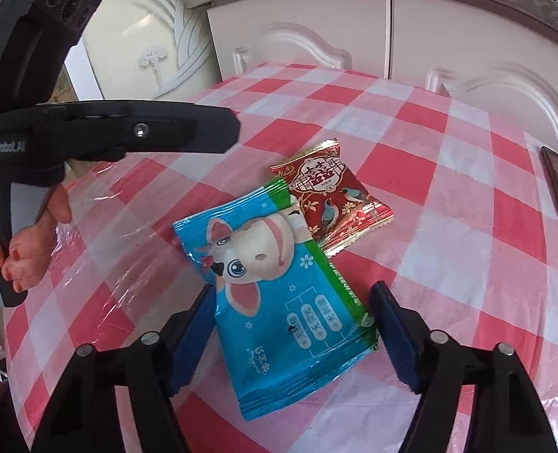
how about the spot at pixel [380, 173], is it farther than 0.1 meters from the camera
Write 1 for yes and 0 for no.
1

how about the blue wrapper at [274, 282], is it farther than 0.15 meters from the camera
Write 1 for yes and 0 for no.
0

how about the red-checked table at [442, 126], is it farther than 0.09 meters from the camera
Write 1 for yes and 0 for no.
1

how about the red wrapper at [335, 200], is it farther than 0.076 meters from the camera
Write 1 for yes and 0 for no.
1

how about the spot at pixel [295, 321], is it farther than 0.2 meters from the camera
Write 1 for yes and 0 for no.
0

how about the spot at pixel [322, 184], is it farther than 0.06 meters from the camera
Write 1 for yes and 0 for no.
1

